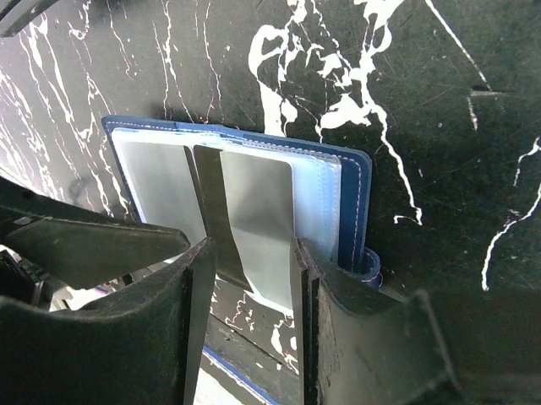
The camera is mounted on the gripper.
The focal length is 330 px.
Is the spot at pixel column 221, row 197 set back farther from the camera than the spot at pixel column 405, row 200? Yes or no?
Yes.
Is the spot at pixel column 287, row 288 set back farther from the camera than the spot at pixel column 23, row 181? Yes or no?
No.
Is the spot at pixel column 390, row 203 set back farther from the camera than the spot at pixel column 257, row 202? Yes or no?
No.
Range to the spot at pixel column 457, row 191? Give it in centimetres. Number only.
10.4
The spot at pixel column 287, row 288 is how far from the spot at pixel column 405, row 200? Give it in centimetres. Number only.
8.0
